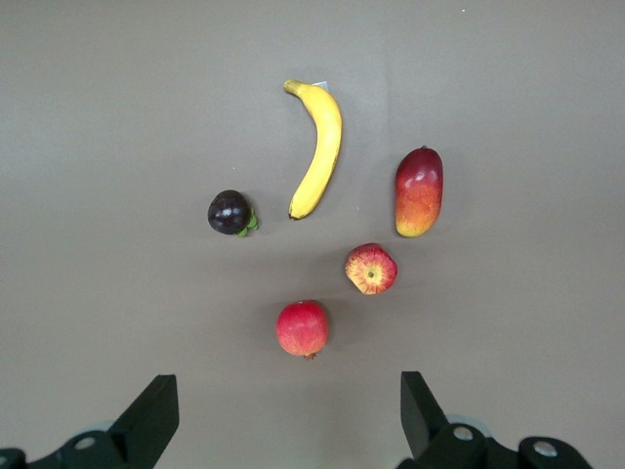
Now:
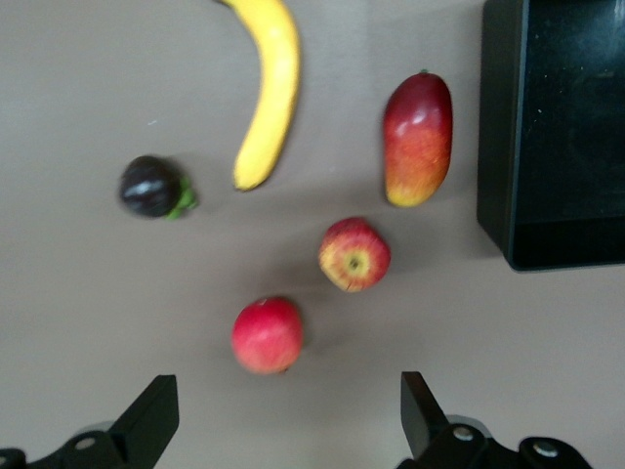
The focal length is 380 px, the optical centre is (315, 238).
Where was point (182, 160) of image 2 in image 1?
[251, 195]
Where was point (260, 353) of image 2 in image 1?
[296, 339]
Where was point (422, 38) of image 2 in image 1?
[424, 124]
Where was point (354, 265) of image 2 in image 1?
[371, 275]
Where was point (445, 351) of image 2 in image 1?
[436, 352]
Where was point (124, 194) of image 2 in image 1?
[214, 216]
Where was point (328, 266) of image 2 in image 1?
[352, 275]
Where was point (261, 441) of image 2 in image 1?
[285, 422]
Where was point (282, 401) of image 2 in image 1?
[306, 387]
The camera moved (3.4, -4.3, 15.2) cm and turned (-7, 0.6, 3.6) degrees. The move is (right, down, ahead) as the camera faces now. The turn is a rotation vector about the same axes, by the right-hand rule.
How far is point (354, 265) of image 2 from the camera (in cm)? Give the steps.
In image 1: (371, 275)
Lens distortion: small
Corrected for the turn = (371, 275) rotated by (7, -0.6, -3.6) degrees = (367, 225)
Disparity in y = 225 - 265 = -40 px
Pixels from centre = 225 - 238 = -13 px
Depth = (focal length · move down - pixels from centre · move ahead) / disparity = (380 · (-4.3) - (-13) · 15.2) / (-40) = (-1634 - (-197.6)) / (-40) = -1436.4 / (-40) = 35.9 cm
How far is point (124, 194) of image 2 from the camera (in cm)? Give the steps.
In image 1: (214, 216)
Lens distortion: small
Corrected for the turn = (214, 216) rotated by (7, -0.6, -3.6) degrees = (206, 175)
Disparity in x = 206 - 124 = 82 px
Pixels from centre = 206 - 315 = -109 px
Depth = (focal length · move right - pixels from centre · move ahead) / disparity = (380 · 3.4 - (-109) · 15.2) / 82 = (1292 - (-1656.8)) / 82 = 2948.8 / 82 = 36.0 cm
